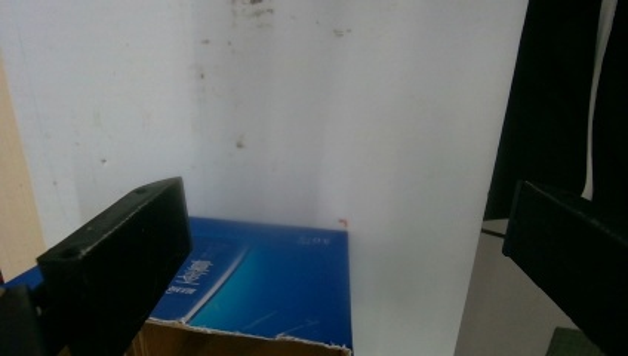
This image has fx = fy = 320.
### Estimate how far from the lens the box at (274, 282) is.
I'd say 24.9 cm.

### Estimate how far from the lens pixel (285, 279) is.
I'd say 25.5 cm.

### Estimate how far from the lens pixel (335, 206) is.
I'd say 34.1 cm.

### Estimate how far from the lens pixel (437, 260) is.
I'd say 35.0 cm.

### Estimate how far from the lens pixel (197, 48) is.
I'd say 30.6 cm.

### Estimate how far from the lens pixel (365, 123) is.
I'd say 31.4 cm.

